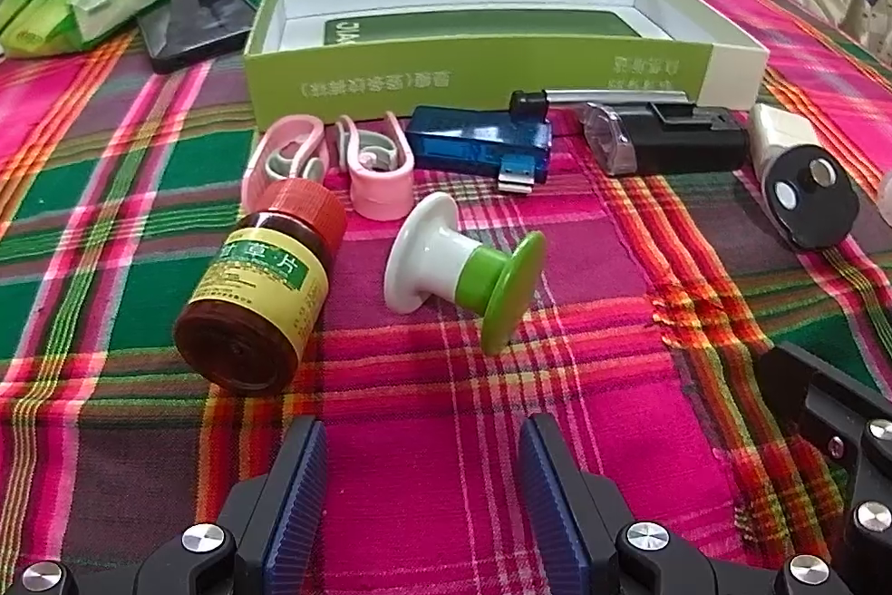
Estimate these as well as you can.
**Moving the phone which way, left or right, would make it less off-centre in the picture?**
Right.

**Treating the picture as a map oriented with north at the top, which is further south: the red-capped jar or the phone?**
The red-capped jar.

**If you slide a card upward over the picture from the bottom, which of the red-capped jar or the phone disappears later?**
The phone.

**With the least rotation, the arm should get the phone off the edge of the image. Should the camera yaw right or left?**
Right.

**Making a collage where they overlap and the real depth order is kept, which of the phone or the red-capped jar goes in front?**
The red-capped jar.

